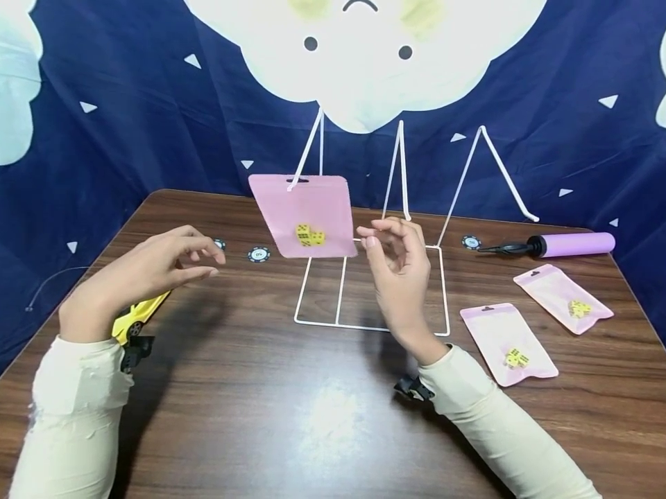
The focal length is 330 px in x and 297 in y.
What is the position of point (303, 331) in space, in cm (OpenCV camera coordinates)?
(-4.6, 14.7, 53.3)

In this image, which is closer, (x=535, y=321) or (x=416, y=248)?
(x=416, y=248)

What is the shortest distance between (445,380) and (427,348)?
4.0 centimetres

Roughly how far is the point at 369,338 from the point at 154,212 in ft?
1.71

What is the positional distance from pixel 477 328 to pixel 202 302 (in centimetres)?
46.7

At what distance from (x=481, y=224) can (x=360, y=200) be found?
27.6 centimetres

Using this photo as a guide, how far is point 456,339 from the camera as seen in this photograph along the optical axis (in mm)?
515

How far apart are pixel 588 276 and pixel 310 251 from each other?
57.6cm

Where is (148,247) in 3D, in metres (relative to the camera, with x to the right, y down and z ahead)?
(-0.202, -0.003, 0.382)

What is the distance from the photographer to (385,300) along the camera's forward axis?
0.35m

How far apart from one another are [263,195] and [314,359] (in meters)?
0.29

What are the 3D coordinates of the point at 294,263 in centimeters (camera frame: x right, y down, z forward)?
(-7.2, 3.0, 62.2)

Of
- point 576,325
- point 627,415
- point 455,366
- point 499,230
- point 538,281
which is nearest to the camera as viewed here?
point 455,366

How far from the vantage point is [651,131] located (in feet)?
1.64

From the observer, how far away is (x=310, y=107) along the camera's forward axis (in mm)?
541

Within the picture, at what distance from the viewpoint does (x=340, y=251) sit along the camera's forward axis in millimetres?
425

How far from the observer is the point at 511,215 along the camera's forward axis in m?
0.69

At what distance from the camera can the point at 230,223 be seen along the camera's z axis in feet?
2.25

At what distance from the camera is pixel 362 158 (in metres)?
0.62

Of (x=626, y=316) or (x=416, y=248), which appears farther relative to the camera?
(x=626, y=316)

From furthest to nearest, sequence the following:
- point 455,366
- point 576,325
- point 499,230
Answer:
point 499,230 → point 576,325 → point 455,366

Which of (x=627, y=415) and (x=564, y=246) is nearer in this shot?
(x=627, y=415)

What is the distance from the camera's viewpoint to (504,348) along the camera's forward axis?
1.638 feet
